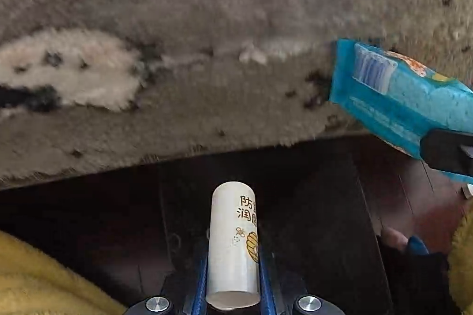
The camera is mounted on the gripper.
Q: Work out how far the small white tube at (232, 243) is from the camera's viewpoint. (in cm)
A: Around 10.4 cm.
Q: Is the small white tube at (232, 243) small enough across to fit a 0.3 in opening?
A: No.
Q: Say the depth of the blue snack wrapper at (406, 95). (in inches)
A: Around 4.2 in.
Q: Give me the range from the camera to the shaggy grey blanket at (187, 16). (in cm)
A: Around 11.3 cm.
